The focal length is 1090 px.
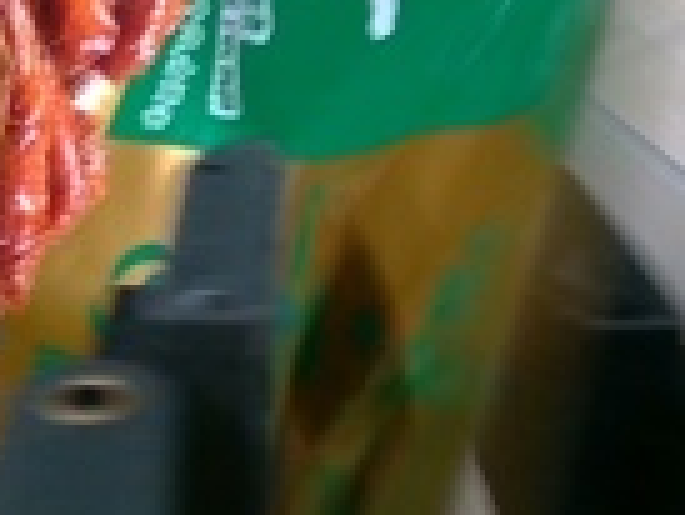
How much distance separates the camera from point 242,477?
0.076 meters

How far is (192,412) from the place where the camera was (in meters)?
0.075

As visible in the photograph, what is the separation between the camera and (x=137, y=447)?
6.6 centimetres

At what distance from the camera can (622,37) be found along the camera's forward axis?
291 mm

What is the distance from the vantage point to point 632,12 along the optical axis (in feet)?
0.973

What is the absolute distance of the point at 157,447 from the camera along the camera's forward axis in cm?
6.6
